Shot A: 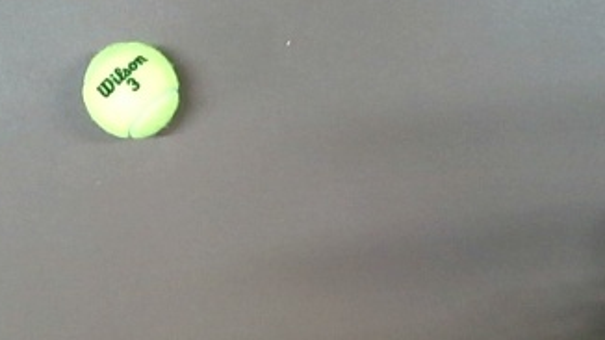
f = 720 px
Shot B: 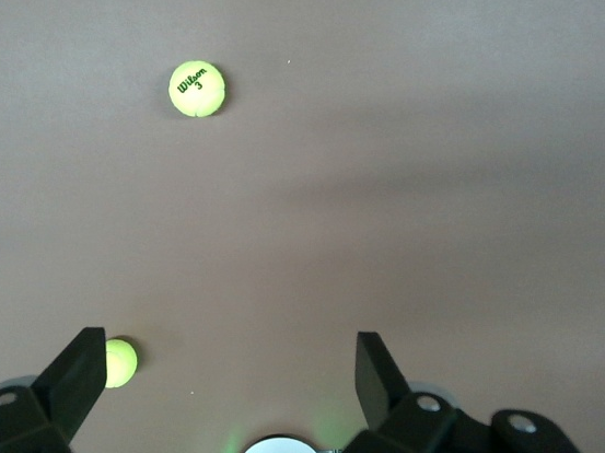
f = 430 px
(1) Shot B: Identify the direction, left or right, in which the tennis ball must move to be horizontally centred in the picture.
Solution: right
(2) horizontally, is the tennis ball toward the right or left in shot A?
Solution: left
